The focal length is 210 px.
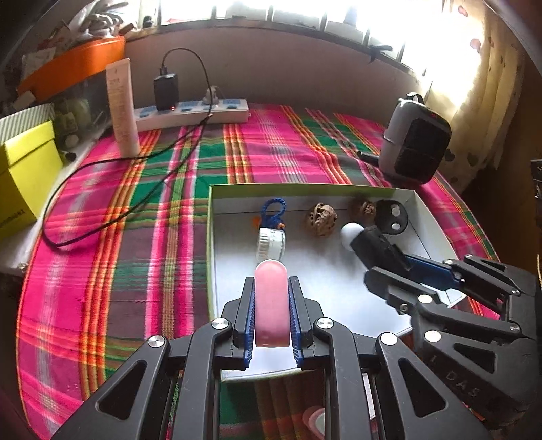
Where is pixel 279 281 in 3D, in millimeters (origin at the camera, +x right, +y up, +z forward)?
(5, -27, 107)

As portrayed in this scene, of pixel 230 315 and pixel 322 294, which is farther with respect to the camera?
pixel 322 294

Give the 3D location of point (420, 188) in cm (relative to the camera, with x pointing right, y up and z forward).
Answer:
(26.7, 7.5, 29.6)

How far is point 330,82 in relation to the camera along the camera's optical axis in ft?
1.45

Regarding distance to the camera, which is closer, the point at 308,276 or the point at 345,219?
the point at 308,276

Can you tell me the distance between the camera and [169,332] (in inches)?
4.83

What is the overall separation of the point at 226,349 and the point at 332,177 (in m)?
0.24

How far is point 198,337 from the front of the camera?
0.07 metres

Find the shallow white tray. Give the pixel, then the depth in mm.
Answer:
(429, 212), 195 mm

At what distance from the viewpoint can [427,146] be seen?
230mm

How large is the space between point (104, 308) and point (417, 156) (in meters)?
0.42

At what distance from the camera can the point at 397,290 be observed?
0.10 meters

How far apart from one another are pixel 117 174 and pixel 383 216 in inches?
13.09

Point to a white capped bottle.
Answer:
[270,241]

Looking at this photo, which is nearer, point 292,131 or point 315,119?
point 292,131

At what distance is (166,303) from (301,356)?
113 millimetres

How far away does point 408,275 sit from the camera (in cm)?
11.5

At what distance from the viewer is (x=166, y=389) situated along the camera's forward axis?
0.05 meters

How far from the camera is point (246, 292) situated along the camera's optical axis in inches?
3.96
